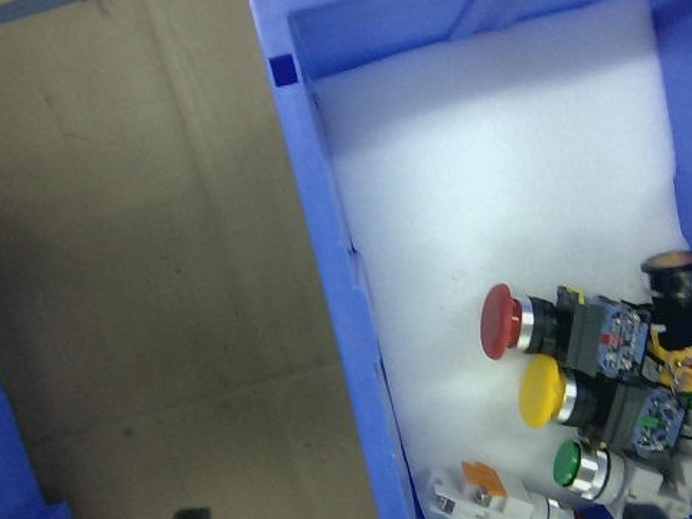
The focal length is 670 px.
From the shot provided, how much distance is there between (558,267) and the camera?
1.150 feet

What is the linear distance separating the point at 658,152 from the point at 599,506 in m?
0.195

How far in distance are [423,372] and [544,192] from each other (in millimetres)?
115

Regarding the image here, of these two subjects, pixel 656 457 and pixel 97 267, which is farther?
pixel 97 267

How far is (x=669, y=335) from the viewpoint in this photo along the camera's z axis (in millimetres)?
317

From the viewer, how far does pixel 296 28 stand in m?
0.252

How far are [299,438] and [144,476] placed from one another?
9.4 centimetres

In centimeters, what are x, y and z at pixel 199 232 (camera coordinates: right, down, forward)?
(-8.2, -1.5, 37.6)

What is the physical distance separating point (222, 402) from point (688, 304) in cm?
25.4

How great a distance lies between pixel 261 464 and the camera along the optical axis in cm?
39.0

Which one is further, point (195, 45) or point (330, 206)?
point (195, 45)

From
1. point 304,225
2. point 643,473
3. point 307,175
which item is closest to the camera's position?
point 307,175

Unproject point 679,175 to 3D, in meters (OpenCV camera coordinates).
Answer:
(0.171, -0.043, 0.337)

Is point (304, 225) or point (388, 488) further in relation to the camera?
point (304, 225)

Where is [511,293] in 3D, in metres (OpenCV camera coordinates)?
(0.088, 0.018, 0.353)

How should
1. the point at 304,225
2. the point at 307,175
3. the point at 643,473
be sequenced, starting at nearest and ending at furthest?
1. the point at 307,175
2. the point at 643,473
3. the point at 304,225

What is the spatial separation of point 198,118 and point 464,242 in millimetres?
160

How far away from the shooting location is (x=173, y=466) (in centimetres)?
39.1

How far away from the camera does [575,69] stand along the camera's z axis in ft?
1.113

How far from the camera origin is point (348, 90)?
342mm

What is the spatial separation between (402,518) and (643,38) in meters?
0.261

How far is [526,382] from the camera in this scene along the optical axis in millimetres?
348

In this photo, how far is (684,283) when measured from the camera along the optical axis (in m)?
0.317
